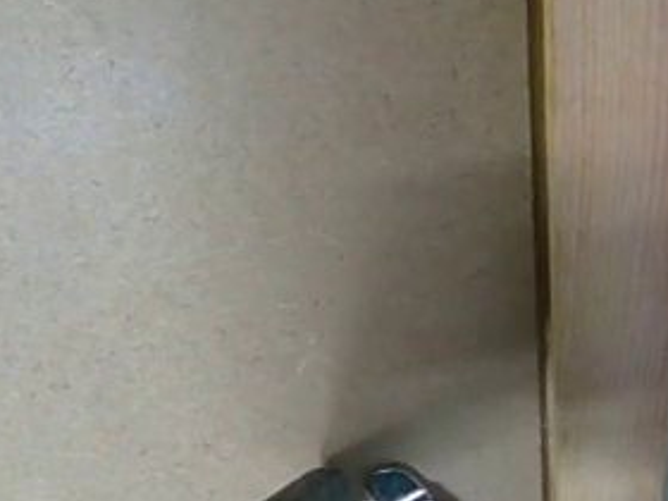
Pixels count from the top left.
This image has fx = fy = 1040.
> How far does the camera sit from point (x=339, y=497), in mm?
The camera sees point (x=339, y=497) at a depth of 145 millimeters.
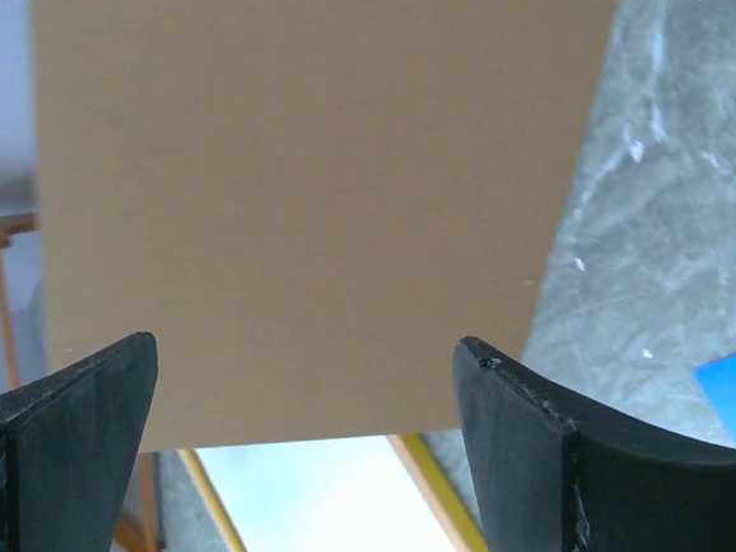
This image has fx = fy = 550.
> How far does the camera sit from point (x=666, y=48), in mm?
The camera sees point (x=666, y=48) at a depth of 313 millimeters.
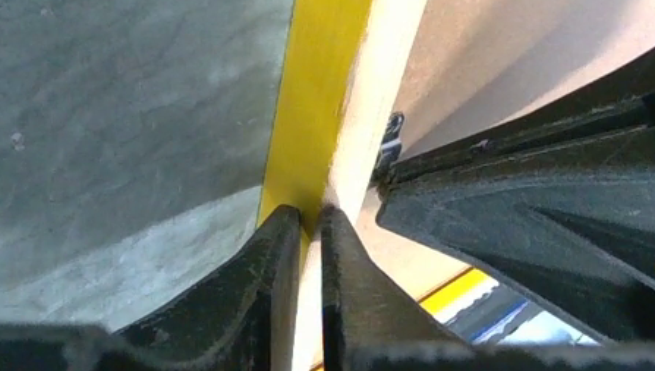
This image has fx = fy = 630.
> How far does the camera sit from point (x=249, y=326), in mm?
The camera sees point (x=249, y=326) at a depth of 81 millimeters.
